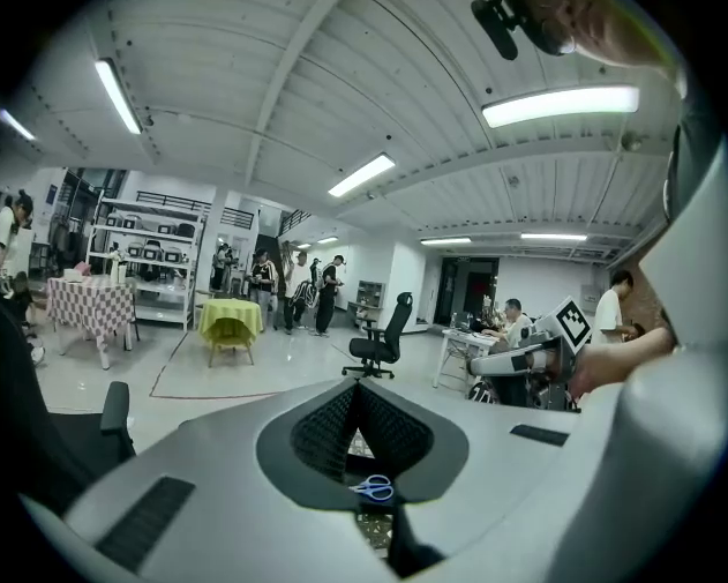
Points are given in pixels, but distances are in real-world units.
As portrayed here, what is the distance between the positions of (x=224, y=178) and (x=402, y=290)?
4509 millimetres

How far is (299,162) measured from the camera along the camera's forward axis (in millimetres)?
2208

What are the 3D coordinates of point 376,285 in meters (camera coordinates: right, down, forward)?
(0.309, -0.141, 4.239)

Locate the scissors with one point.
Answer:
(374, 488)

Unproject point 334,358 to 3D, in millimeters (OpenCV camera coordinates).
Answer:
(-441, 991, 2460)

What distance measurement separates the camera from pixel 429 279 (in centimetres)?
500.2

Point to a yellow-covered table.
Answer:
(230,323)

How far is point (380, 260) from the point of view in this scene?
4.279 metres

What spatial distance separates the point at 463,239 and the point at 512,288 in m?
2.267

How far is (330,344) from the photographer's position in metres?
3.027

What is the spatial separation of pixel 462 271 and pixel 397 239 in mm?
2369

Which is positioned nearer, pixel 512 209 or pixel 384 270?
pixel 512 209

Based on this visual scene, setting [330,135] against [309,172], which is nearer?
[330,135]

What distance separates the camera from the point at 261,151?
193.2 cm

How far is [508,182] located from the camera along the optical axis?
5.845 feet

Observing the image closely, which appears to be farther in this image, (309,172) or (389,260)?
(389,260)

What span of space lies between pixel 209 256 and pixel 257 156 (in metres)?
1.856

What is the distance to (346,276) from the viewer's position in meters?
5.054

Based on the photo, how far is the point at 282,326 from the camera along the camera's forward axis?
344.6cm
